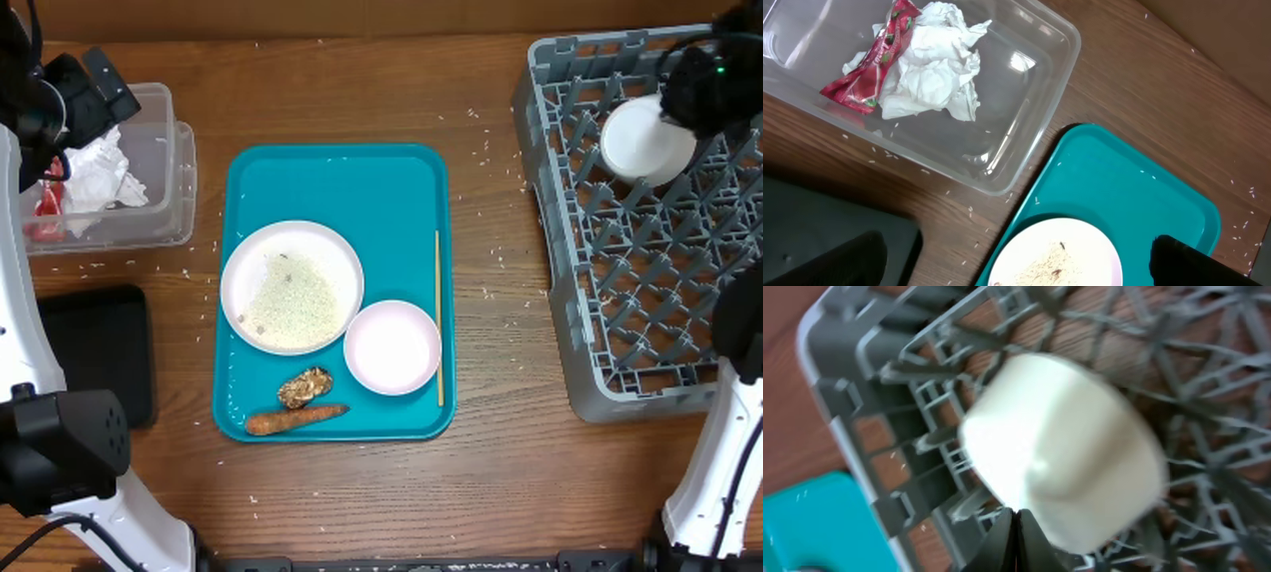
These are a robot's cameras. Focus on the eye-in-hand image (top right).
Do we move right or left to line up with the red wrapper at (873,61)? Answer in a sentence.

To line up with the red wrapper at (873,61), the gripper must shift left.

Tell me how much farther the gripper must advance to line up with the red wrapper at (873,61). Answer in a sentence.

The forward distance from the fingertips along the gripper's pointing direction to the red wrapper at (873,61) is 210 mm.

